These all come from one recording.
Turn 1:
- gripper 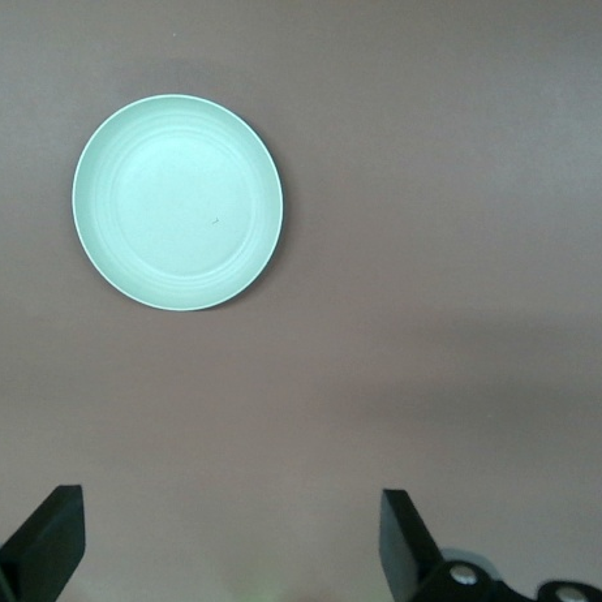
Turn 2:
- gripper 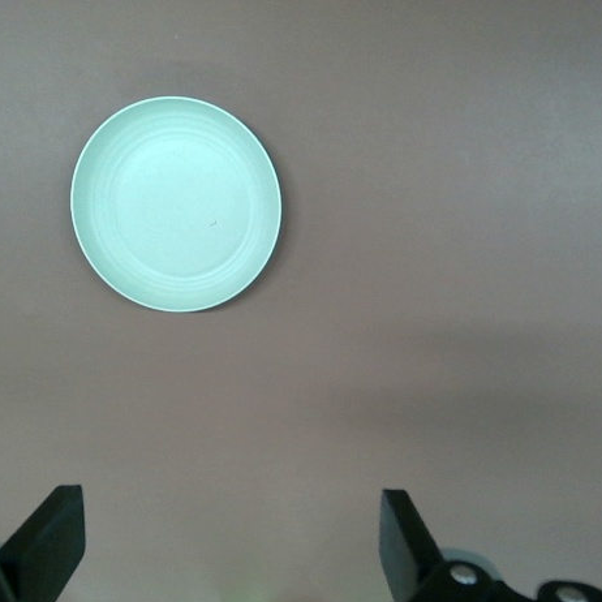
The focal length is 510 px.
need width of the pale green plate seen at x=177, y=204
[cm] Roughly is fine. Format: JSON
{"estimate_cm": 23}
